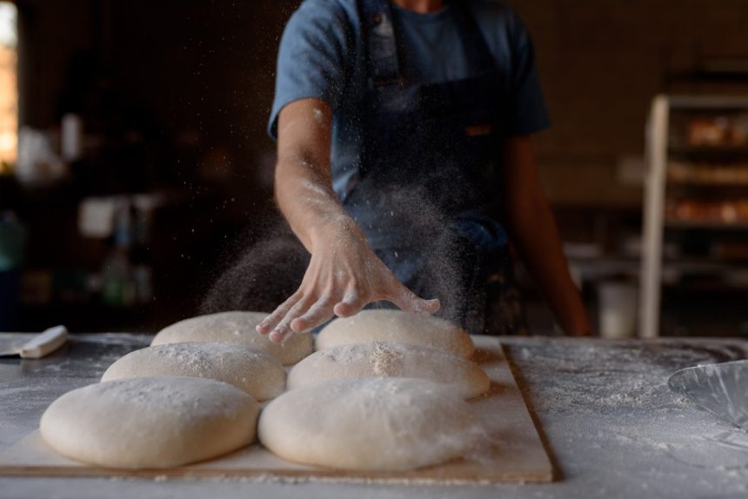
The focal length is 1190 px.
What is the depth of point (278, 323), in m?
1.454
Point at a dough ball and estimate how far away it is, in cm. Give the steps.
Position in the image: (370, 423)
Opposite edges: (258, 425), (476, 425)
Span in pixels = 476 - 258 = 218 px
Real span ~ 23.0 cm
Depth = focal length * real span / span in pixels = 1190 * 23.0 / 218 = 125.6 cm
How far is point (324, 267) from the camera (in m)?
1.507
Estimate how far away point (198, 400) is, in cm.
129.3
